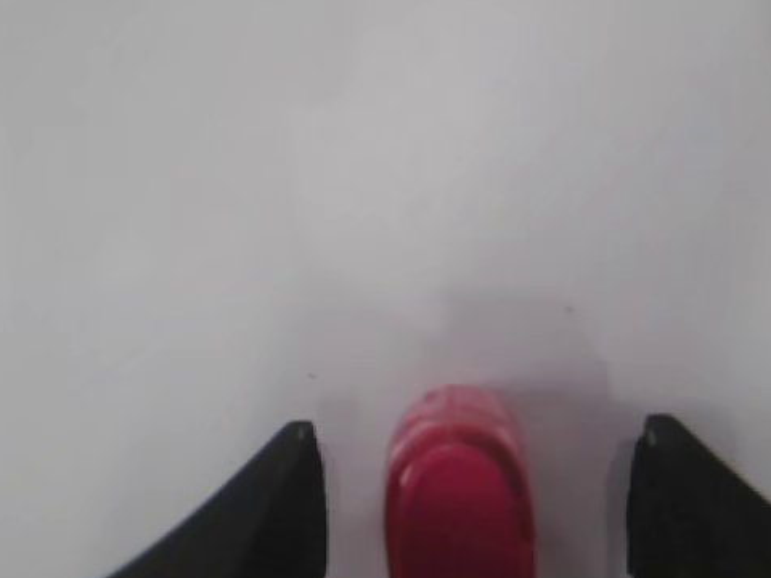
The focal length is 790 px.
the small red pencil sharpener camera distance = 0.101 m.
